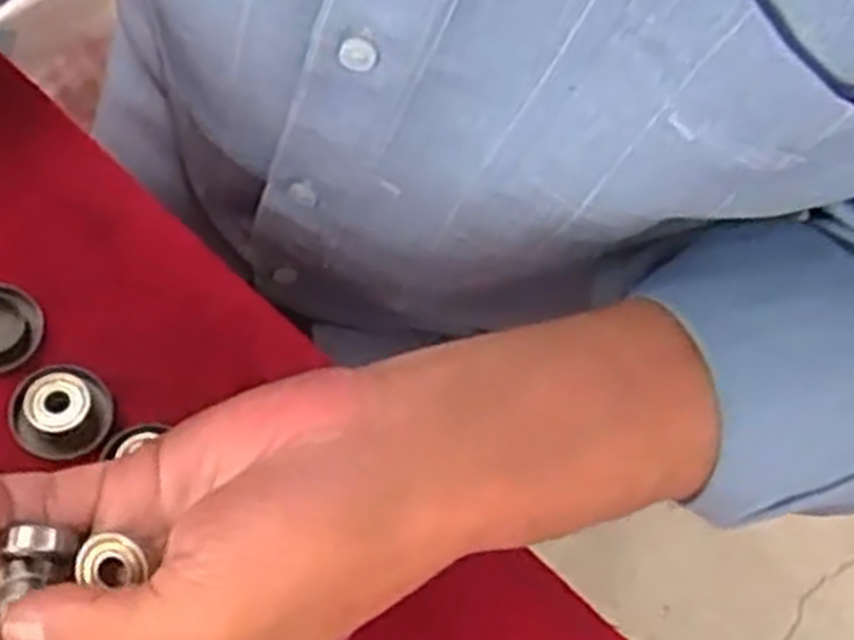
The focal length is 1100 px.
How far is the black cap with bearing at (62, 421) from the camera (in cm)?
36.5
